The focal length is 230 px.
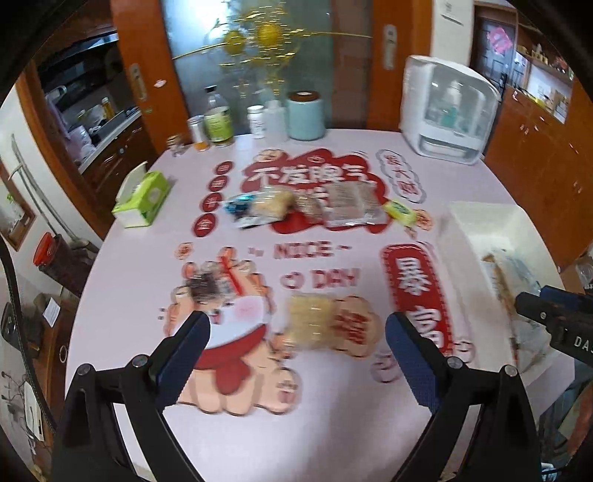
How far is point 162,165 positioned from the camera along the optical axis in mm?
594

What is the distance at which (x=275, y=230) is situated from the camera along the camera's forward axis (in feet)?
1.307

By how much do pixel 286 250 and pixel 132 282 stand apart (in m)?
0.303

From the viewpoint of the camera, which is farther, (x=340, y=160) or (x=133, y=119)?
(x=133, y=119)

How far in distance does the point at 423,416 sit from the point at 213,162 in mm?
700

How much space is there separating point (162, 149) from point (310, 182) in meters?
0.612

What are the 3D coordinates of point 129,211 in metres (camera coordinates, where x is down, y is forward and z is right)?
(-0.087, 0.393, -0.357)

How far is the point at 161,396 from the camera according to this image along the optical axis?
0.195 ft

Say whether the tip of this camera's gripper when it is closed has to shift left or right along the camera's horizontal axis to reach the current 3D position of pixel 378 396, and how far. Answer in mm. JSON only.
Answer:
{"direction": "right", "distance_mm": 105}

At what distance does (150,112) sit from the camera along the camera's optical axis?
0.559m

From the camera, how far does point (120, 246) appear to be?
0.408 metres

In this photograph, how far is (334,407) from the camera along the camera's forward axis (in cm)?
22.9

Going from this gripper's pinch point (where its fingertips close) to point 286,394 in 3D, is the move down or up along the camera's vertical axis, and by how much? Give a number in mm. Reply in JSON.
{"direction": "down", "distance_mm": 143}

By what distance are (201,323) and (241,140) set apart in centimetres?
64.9

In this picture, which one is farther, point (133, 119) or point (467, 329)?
point (133, 119)

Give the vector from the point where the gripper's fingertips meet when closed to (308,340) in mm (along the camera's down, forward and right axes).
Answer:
(74, 133, 16)

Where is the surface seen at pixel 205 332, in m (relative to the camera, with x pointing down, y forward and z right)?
(0.041, 0.105, -0.045)

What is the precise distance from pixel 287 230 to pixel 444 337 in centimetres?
31.2

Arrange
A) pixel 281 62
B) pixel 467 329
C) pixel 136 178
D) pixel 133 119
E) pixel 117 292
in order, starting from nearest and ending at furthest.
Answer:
pixel 467 329 < pixel 117 292 < pixel 136 178 < pixel 281 62 < pixel 133 119

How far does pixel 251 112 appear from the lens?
555 millimetres

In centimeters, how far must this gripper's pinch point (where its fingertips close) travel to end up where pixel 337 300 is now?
19.8

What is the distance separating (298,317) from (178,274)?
0.732 feet

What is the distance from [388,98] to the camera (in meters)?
0.548

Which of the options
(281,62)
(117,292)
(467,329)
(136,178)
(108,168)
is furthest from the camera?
(108,168)

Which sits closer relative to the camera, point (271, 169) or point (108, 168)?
point (271, 169)

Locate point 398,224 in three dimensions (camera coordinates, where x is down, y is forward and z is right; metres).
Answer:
(-0.050, 0.391, 0.194)

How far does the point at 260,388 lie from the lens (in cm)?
24.9
